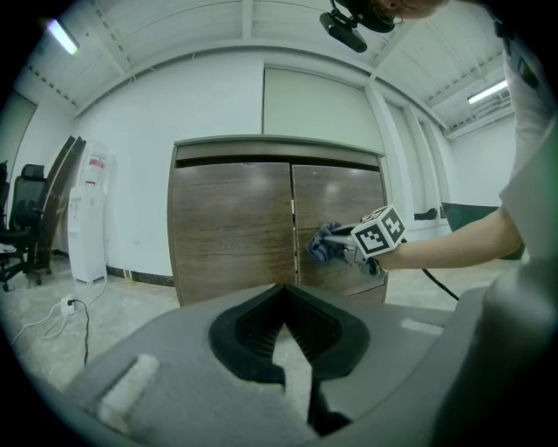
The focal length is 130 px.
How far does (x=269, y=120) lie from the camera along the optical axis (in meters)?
1.127

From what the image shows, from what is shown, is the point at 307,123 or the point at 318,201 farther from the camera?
the point at 307,123

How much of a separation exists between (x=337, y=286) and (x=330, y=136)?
1418 mm

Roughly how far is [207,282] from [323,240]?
36.0 centimetres

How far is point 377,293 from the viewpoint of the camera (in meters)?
0.406

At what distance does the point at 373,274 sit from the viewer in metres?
0.259

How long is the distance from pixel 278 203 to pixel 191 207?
0.830ft

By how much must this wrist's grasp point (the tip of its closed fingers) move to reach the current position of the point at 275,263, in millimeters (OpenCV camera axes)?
(-24, 71, 258)

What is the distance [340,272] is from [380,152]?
50.5 centimetres

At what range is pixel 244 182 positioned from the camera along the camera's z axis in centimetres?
36.1

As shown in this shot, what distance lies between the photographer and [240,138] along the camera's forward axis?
0.352 meters

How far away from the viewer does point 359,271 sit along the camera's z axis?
0.401 meters

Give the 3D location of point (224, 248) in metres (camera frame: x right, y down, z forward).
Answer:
(-0.157, 0.079, 0.347)

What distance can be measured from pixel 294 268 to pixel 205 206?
314mm

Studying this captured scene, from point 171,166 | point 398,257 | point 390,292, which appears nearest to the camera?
point 398,257

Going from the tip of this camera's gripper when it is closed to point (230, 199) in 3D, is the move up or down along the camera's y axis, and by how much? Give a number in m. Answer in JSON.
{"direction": "up", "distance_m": 0.112}

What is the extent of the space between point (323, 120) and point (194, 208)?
1.545m

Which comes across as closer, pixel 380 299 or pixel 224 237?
pixel 224 237

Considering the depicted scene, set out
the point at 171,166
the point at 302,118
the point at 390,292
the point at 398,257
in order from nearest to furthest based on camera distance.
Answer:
the point at 398,257
the point at 171,166
the point at 390,292
the point at 302,118

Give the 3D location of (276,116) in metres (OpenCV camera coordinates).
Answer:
(-0.039, -1.058, 1.135)

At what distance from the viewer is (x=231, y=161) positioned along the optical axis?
0.360 metres

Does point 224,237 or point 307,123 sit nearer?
point 224,237

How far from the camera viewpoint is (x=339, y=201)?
0.401 m

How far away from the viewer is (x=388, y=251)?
0.218 metres

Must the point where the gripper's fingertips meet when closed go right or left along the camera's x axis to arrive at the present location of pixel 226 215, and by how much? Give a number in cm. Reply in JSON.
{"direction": "left", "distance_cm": 16.0}

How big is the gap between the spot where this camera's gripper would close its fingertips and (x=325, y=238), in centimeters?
26.8

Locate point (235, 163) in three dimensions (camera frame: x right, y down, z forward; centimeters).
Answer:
(-13.1, -16.6, 35.7)
